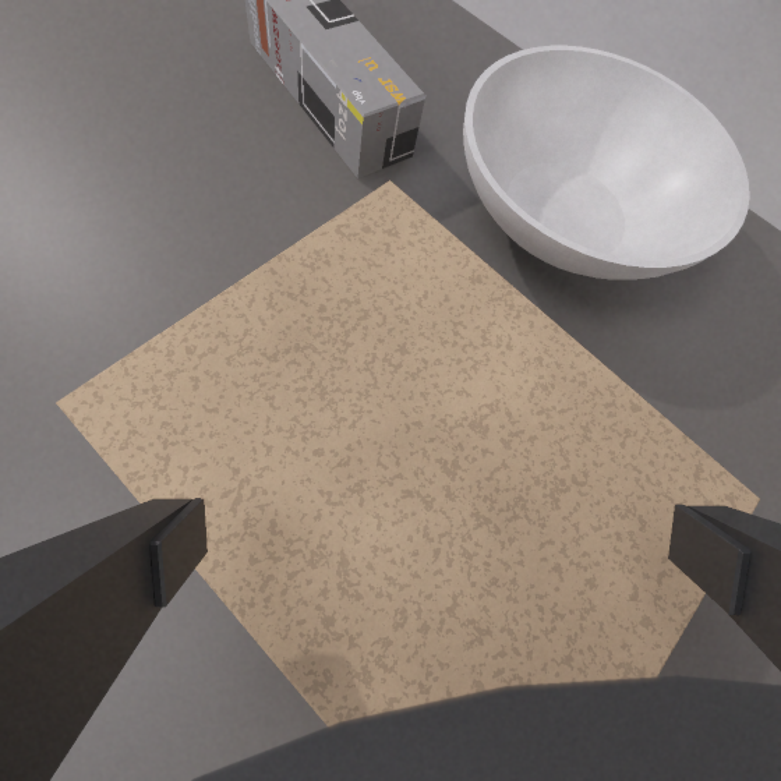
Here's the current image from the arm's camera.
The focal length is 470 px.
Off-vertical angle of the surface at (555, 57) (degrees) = 11°
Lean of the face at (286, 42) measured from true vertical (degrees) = 0°
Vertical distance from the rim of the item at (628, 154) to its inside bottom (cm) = 4 centimeters
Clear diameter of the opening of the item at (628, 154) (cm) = 12 centimeters
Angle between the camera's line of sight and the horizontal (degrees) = 67°
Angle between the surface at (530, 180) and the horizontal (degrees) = 0°
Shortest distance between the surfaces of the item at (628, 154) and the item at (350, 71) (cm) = 2 centimeters
